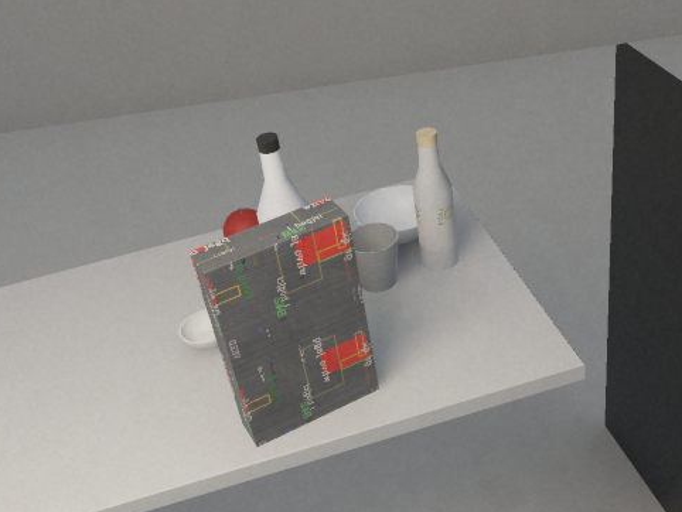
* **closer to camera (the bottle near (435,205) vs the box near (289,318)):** The box.
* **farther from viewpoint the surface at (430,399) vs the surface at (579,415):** The surface at (579,415).
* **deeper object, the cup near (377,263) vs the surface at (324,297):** The cup near (377,263).
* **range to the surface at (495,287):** 137 centimetres.
